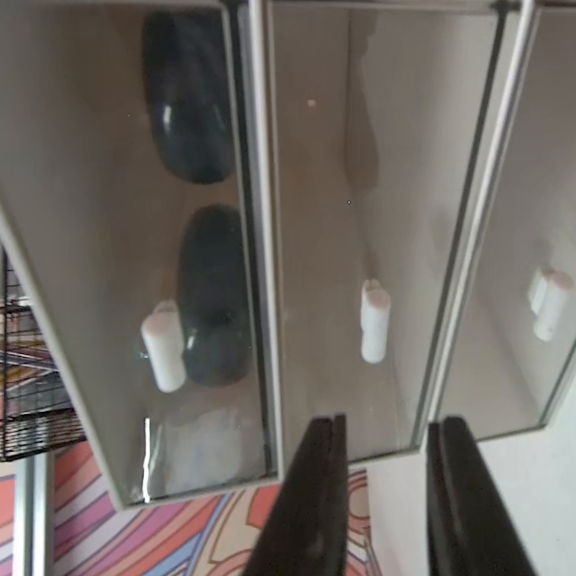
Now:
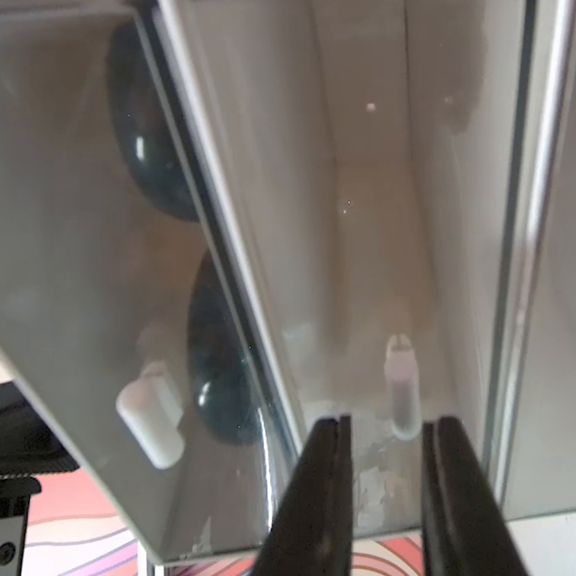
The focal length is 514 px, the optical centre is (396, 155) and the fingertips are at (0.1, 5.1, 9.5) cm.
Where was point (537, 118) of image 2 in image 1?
[493, 122]
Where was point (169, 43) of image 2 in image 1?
[247, 38]
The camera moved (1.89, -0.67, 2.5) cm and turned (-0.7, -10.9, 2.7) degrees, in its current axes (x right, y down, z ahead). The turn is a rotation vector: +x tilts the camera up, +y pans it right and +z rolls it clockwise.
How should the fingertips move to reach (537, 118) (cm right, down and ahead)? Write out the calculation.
Match in image 1: (493, 122)
Lens distortion: small
Corrected for the turn = (493, 122) rotated by (0.7, 10.9, -2.7) degrees = (598, 106)
Parallax in x = 598 − 537 = 61 px
Pixels from centre = 598 − 396 = 202 px
Depth = (focal length × move right − pixels from centre × move ahead) / parallax = (514 × 1.89 − 202 × 2.5) / 61 = (971.46 − 505) / 61 = 466.46 / 61 = 7.6 cm
Right of the camera = (x − centre x) × depth / focal length = (537 − 396) × 7.6 / 514 = 2.1 cm
Down from the camera = (y − centre y) × depth / focal length = (118 − 155) × 7.6 / 514 = -0.5 cm
Offset = (right, down, depth) − fingertips = (2.1, -0.5, 7.6) − (0.1, 5.1, 9.5) = (2.0, -5.6, -1.9) cm
Is that point where the fingertips would close? no
